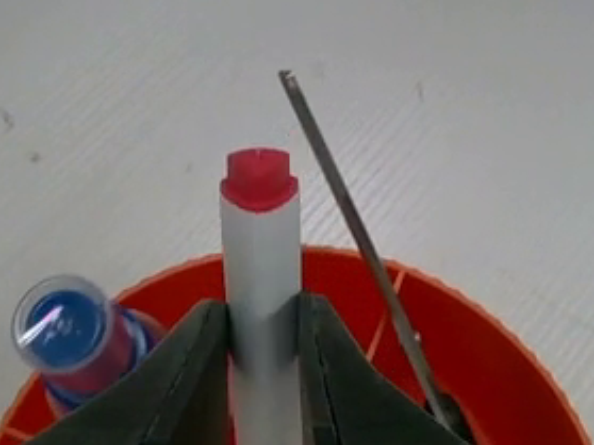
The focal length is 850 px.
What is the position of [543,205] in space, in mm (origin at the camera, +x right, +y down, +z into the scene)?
(95, -7, 325)

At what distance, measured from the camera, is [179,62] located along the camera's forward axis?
345 mm

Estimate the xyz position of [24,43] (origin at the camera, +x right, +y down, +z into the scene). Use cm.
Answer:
(-11.3, -7.4, 34.7)

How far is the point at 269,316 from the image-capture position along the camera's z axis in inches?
5.34

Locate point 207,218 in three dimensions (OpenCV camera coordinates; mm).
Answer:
(-34, -2, 320)

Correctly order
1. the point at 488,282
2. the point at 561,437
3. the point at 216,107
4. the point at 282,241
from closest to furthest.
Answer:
the point at 282,241 < the point at 561,437 < the point at 488,282 < the point at 216,107

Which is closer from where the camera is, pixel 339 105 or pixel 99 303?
pixel 99 303

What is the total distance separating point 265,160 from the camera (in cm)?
12.8

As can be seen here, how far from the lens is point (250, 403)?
14.6 cm

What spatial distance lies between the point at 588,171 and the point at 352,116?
9.5 centimetres

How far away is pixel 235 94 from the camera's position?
34.0 cm

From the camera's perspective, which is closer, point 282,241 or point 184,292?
point 282,241

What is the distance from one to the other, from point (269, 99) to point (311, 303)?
21.2 centimetres

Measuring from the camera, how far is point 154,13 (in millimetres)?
353

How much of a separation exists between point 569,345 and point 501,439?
101 mm

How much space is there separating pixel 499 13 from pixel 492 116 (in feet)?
0.163

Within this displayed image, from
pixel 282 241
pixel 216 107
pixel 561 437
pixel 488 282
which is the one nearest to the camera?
pixel 282 241

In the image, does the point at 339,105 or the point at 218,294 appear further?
the point at 339,105

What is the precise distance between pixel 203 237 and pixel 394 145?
84 millimetres

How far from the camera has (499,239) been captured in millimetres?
319

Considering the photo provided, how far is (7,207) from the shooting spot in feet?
1.052

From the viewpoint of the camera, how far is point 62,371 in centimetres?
14.0

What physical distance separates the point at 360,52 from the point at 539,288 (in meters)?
0.120
